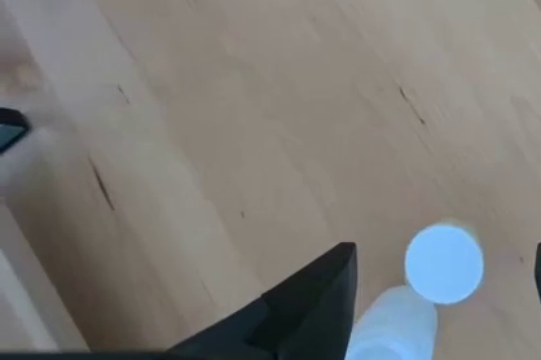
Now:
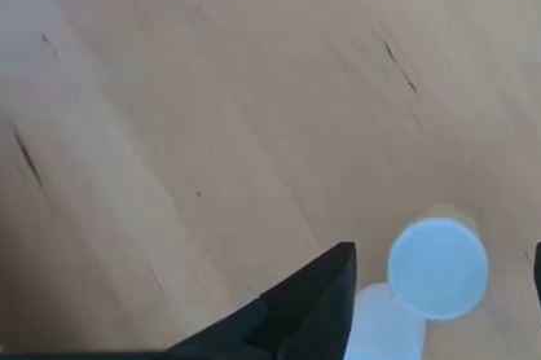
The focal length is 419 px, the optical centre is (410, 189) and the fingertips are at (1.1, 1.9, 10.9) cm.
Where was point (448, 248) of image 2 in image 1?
[451, 248]
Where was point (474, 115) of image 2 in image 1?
[473, 144]
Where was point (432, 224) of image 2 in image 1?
[437, 229]
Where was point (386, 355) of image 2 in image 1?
[402, 338]
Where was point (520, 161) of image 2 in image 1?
[512, 178]
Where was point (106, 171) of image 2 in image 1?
[167, 197]
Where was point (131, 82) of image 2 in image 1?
[190, 123]
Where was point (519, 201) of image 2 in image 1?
[512, 211]
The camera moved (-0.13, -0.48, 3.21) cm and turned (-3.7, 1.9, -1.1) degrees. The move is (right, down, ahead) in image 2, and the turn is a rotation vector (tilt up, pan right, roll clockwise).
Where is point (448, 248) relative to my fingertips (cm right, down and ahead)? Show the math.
Same point in image 1: (451, 248)
Lens distortion: small
Without the rotation = (451, 248) rotated by (3.7, -1.9, 1.1) degrees = (436, 221)
Disparity in y = 221 - 248 = -27 px
Pixels from centre = 221 - 189 = 32 px
Depth = (focal length * move down - pixels from centre * move ahead) / disparity = (419 * (-0.48) - 32 * 3.21) / (-27) = (-201.12 - 102.72) / (-27) = -303.84 / (-27) = 11.3 cm
Right of the camera = (x - centre x) * depth / focal length = (448 - 410) * 11.3 / 419 = 1.0 cm
Down from the camera = (y - centre y) * depth / focal length = (248 - 189) * 11.3 / 419 = 1.6 cm
Offset = (right, down, depth) - fingertips = (1.0, 1.6, 11.3) - (1.1, 1.9, 10.9) = (-0.1, -0.3, 0.4) cm
Between the fingers? yes
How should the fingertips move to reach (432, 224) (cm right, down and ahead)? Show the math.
Same point in image 1: (437, 229)
Lens distortion: small
Without the rotation = (437, 229) rotated by (3.7, -1.9, 1.1) degrees = (422, 202)
Disparity in y = 202 - 224 = -22 px
Pixels from centre = 202 - 189 = 13 px
Depth = (focal length * move down - pixels from centre * move ahead) / disparity = (419 * (-0.48) - 13 * 3.21) / (-22) = (-201.12 - 41.73) / (-22) = -242.85 / (-22) = 11.0 cm
Right of the camera = (x - centre x) * depth / focal length = (432 - 410) * 11.0 / 419 = 0.6 cm
Down from the camera = (y - centre y) * depth / focal length = (224 - 189) * 11.0 / 419 = 0.9 cm
Offset = (right, down, depth) - fingertips = (0.6, 0.9, 11.0) - (1.1, 1.9, 10.9) = (-0.5, -1.0, 0.1) cm
Between the fingers? yes
